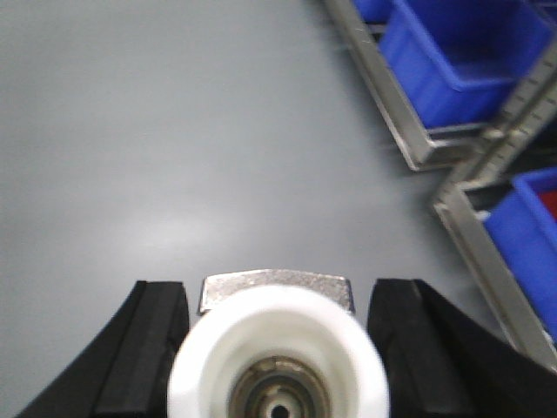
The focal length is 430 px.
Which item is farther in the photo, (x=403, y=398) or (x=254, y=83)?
(x=254, y=83)

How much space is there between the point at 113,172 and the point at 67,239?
23.4cm

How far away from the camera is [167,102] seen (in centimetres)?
144.4

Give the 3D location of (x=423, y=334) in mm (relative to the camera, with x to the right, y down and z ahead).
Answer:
(33, 31, 97)

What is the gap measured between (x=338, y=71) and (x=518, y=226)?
901 mm

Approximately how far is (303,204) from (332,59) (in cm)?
69.2

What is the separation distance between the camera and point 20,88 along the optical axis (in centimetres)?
144.7

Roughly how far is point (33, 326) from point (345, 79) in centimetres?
132.5

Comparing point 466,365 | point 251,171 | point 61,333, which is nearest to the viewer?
point 466,365

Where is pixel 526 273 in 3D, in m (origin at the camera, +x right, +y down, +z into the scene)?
(0.634, 0.198, 1.101)

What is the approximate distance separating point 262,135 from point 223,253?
0.425 metres

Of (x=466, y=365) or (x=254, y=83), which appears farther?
(x=254, y=83)

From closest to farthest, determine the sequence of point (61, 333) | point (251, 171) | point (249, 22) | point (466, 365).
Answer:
1. point (466, 365)
2. point (61, 333)
3. point (251, 171)
4. point (249, 22)

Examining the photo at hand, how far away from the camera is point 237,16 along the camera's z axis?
174.6cm

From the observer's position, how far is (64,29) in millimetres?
1599

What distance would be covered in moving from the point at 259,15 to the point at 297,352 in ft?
6.026

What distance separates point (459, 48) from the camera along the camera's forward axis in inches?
67.09

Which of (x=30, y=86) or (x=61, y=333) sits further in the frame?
(x=30, y=86)

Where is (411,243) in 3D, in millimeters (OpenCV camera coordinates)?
(421, 152, 1359)

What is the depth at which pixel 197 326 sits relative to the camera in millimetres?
103

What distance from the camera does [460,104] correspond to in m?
1.292

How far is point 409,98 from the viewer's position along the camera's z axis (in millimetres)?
1415

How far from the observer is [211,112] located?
4.875 ft
